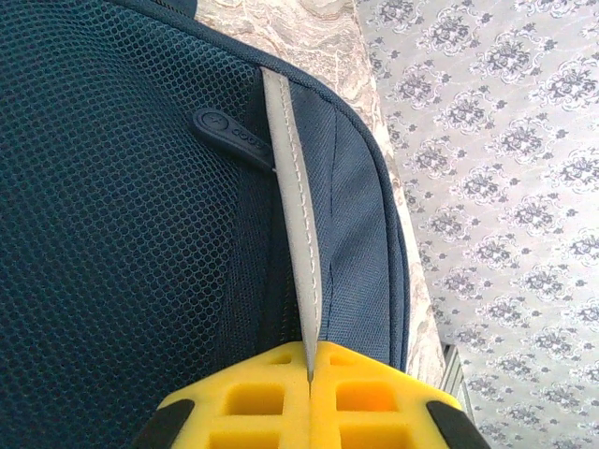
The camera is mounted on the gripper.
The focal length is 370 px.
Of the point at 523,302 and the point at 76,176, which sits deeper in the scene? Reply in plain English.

The point at 523,302 is more distant.

